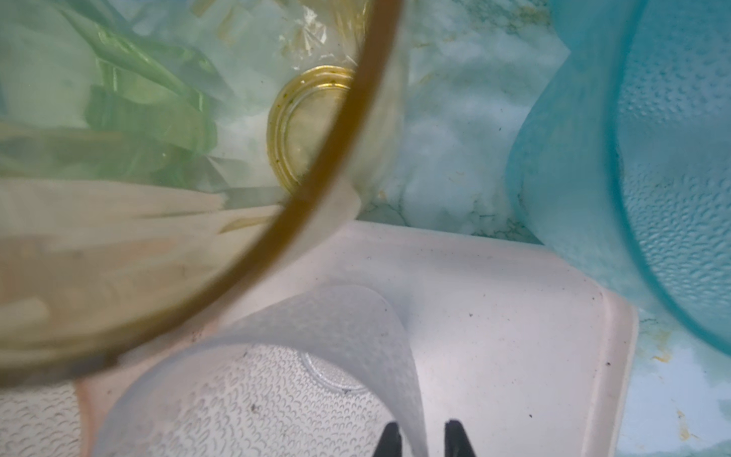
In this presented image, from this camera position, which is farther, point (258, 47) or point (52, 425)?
point (258, 47)

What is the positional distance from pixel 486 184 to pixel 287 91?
0.337 feet

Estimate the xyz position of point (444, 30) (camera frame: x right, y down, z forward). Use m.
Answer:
(0.038, -0.086, 0.158)

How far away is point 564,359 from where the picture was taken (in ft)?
0.502

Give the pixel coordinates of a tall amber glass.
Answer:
(309,205)

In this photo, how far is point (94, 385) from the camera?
0.106 metres

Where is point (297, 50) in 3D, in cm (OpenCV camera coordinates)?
(-2.9, -7.8, 17.0)

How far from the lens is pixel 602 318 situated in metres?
0.148

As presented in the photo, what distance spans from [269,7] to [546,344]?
0.201 m

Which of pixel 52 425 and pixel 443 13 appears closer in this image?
pixel 52 425

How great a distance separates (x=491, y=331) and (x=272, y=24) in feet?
0.565

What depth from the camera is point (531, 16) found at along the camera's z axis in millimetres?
151

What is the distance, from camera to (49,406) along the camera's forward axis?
0.350 feet

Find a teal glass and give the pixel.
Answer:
(726, 162)

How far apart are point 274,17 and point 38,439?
16.6cm

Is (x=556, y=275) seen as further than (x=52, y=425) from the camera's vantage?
Yes

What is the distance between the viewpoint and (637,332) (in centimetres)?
13.6

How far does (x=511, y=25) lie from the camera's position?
152mm

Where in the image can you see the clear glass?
(251, 450)

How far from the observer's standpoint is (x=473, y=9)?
0.155 m
